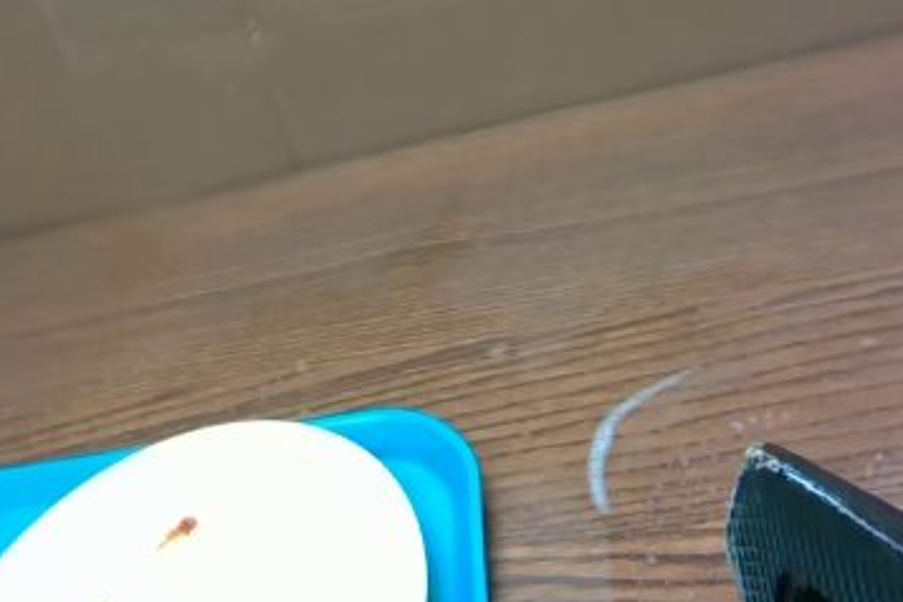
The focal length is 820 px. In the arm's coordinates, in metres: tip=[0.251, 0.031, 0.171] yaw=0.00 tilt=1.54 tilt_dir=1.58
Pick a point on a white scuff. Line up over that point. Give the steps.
White scuff: at (600, 459)
Spot straight below the gripper: below the image
Gap right in the image ≈ 0.048 m
Gap up in the image ≈ 0.165 m
Image right, in the arm's axes = (cos(yaw), sin(yaw)) = (cos(0.00), sin(0.00)) = (1.000, 0.000)
Image up, in the arm's axes = (-sin(yaw), cos(yaw)) = (0.000, 1.000)
Move = gap right × image right + gap up × image up = 0.048 × (1.000, 0.000) + 0.165 × (0.000, 1.000) = (0.048, 0.165) m
New position = tip + move = (0.251, 0.031) + (0.048, 0.165) = (0.299, 0.196) m
Length of the move = √(0.048² + 0.165²) = 0.172 m
Lined up to begin with (within 0.02 m)? 0.172 ≥ 0.02, so no
